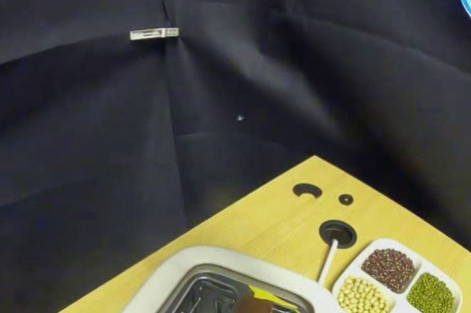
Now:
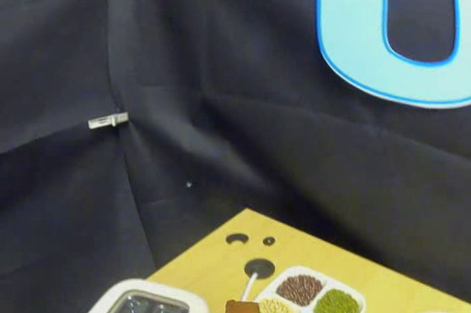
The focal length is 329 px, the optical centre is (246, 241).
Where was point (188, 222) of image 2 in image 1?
[233, 161]
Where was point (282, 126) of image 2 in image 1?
[387, 65]
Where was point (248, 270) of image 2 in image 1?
[324, 234]
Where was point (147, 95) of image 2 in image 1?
[208, 12]
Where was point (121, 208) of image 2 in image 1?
[154, 139]
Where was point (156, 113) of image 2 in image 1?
[215, 33]
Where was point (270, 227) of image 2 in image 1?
[345, 182]
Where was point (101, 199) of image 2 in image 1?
[132, 126]
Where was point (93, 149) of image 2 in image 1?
[129, 66]
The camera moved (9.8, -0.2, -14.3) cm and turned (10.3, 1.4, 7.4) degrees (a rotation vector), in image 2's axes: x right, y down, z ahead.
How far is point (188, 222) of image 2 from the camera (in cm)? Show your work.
In image 1: (233, 161)
Lens distortion: too large to triangulate
Depth: about 94.9 cm
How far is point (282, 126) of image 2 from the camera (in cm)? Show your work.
In image 1: (387, 65)
Lens distortion: too large to triangulate
Depth: about 59.8 cm
